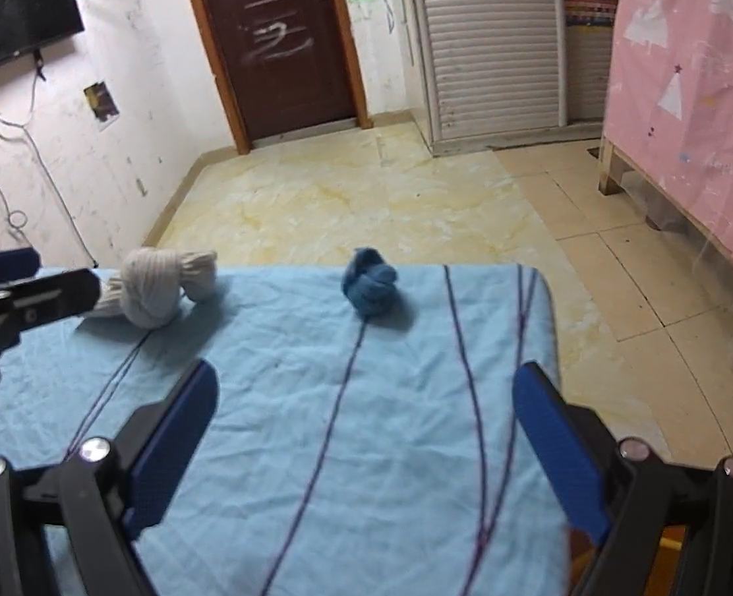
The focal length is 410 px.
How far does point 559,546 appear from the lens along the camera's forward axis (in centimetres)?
13.7

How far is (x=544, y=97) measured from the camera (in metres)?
1.757

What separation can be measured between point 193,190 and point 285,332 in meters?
2.325

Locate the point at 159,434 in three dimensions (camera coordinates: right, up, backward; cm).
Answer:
(-4.5, -3.1, -7.8)

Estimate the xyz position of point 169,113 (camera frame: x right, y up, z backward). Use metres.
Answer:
(-1.214, 1.106, -2.094)

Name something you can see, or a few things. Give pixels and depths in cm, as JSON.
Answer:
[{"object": "blue ball", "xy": [369, 290], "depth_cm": 23.9}, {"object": "cloth", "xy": [358, 506], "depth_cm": 17.0}]

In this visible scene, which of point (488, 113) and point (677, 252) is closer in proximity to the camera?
point (677, 252)

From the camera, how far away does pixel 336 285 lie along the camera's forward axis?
276 millimetres

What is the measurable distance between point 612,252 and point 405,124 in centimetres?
156.3

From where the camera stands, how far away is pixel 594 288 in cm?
118.1

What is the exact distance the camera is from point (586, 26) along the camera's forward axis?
149.5 centimetres

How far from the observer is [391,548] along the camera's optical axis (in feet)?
0.502

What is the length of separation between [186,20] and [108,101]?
84.0 cm

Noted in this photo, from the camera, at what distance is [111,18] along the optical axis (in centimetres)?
139.1

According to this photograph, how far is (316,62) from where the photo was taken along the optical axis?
86.23 inches

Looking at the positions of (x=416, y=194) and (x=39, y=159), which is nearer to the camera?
(x=39, y=159)

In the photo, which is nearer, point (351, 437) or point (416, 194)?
point (351, 437)

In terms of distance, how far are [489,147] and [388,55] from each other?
859mm
